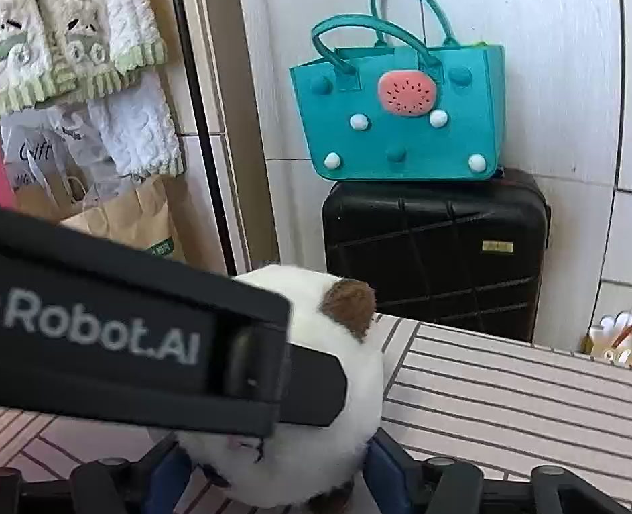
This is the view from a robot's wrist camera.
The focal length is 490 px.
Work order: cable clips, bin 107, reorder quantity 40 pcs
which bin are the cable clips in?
bin 107
Which of the surface at (x=433, y=100) and the surface at (x=261, y=4) is at the front, depth-wise?
The surface at (x=433, y=100)
How far is the surface at (x=480, y=106) from where the picture was taken?
About 26.6 inches
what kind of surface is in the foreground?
It's a light surface with dark parallel stripes.
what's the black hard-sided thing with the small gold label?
a suitcase
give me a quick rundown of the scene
A fluffy white toy with a brown ear sits at the gripper in the foreground. Behind it, a teal handbag rests on a black suitcase against a pale tiled wall. Cream knitted-looking cloths with green trim and some bags are at the left.
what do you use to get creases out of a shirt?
an iron
Is it the surface at (x=81, y=110) or the point at (x=313, y=461) that's closer to the camera?
The point at (x=313, y=461)
